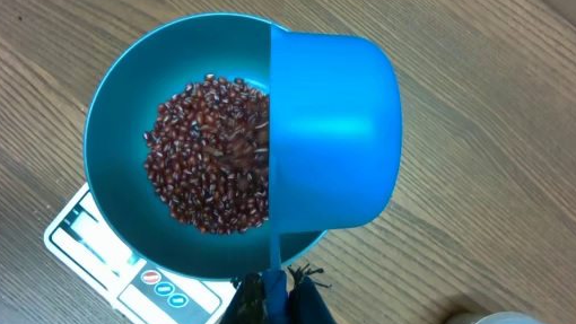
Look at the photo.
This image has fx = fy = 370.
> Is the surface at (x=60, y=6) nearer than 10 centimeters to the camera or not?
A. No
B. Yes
A.
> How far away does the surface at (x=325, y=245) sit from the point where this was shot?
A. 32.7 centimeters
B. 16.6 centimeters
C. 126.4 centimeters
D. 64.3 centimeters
A.
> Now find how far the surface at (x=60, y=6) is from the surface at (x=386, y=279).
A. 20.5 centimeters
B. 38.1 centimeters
B.
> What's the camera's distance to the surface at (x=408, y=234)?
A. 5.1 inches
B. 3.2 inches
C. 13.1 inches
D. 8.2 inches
C.
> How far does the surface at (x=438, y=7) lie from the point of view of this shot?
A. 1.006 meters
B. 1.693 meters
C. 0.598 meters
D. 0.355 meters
D.
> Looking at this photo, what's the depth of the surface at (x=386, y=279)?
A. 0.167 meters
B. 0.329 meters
B.
